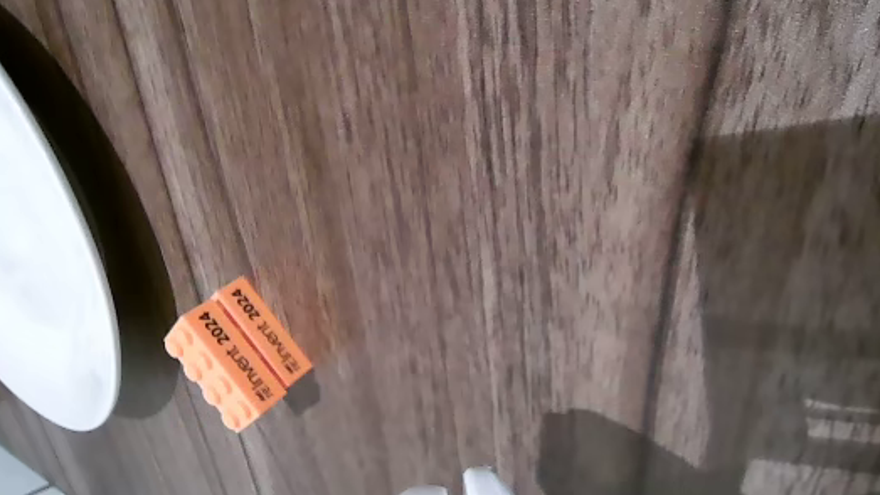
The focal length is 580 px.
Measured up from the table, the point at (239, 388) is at 0.9 inches.
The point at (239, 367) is 0.8 inches above the table.
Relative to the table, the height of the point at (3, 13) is 0.0 inches.
